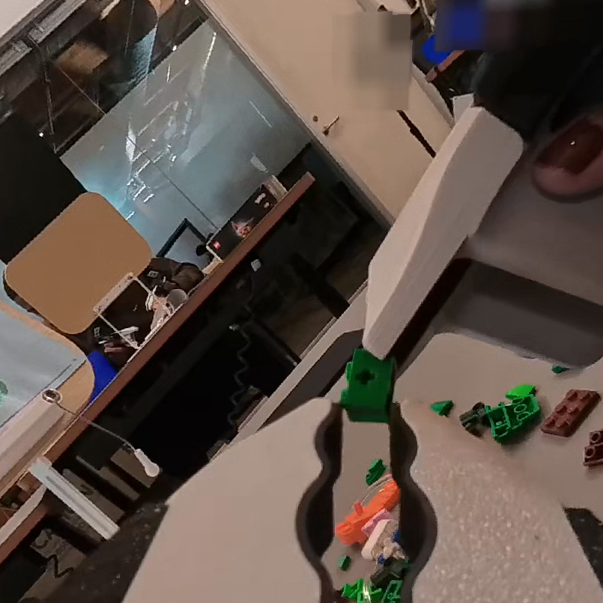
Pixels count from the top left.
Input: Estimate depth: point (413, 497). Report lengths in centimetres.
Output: 9.2 centimetres
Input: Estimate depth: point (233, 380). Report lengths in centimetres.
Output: 182.5 centimetres
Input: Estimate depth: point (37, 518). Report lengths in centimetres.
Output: 160.7 centimetres
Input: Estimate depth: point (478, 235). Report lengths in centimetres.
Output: 13.8 centimetres
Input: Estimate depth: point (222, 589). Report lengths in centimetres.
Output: 7.4 centimetres
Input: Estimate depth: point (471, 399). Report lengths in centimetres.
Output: 33.5 centimetres
